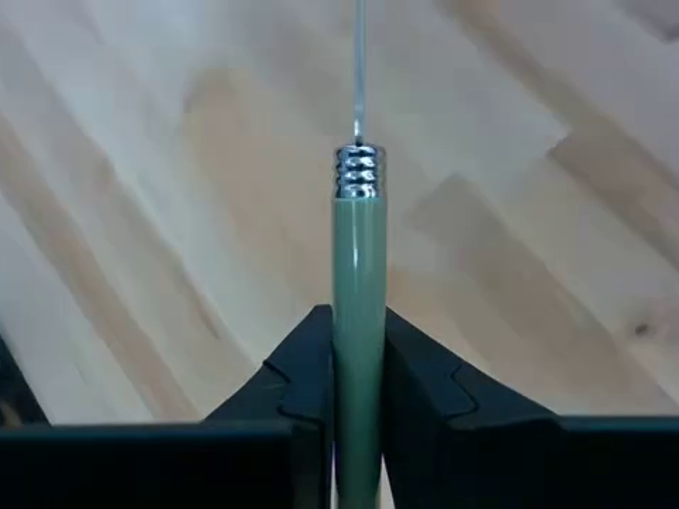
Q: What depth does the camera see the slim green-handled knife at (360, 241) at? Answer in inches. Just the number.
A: 3.4
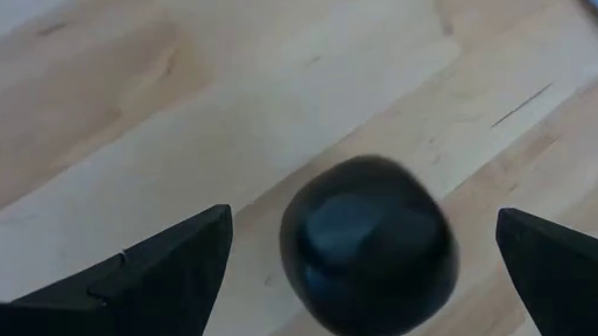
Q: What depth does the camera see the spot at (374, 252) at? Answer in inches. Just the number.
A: 4.0
